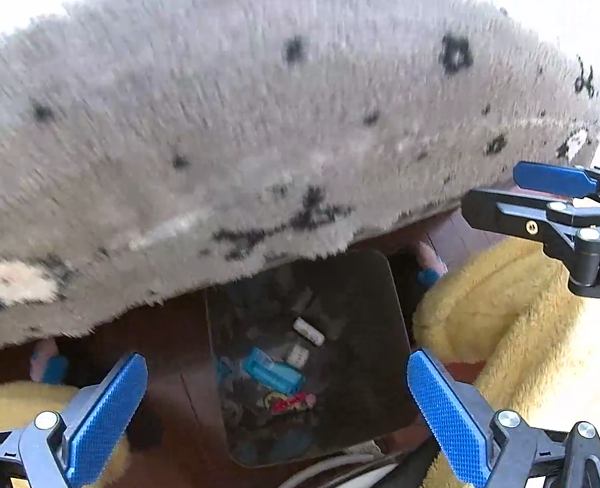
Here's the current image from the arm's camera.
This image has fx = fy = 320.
Input: How far does the camera sit from the point at (189, 322)?
Output: 47.7 centimetres
Input: I want the one farther from the camera, the point at (502, 484) or the point at (488, 99).
Output: The point at (488, 99)
Input: For this image, determine the depth of the point at (485, 239).
Output: 63.3 centimetres
